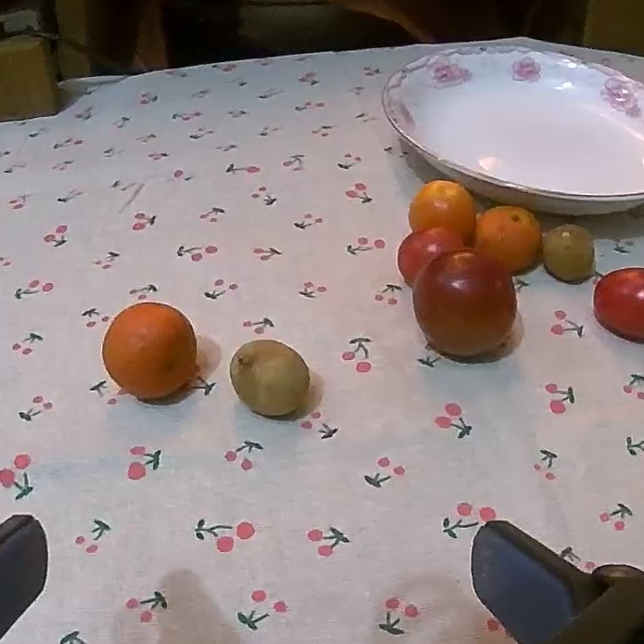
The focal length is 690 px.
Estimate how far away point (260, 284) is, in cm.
30.2
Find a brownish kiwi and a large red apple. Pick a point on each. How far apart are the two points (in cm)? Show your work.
Brownish kiwi: at (268, 378), depth ≈ 23.6 cm
Large red apple: at (466, 303), depth ≈ 24.2 cm
Difference across the image ≈ 7.6 cm
Depth difference = 24.2 - 23.6 = 0.6 cm
Total distance = √(difference across the image² + depth difference²) = √(7.6² + 0.6²) = 7.6 cm
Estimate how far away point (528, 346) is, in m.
0.265
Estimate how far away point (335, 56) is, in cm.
47.0
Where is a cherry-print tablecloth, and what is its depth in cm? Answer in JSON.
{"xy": [164, 204], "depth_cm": 35.0}
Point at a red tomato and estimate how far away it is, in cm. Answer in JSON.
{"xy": [635, 303], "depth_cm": 24.9}
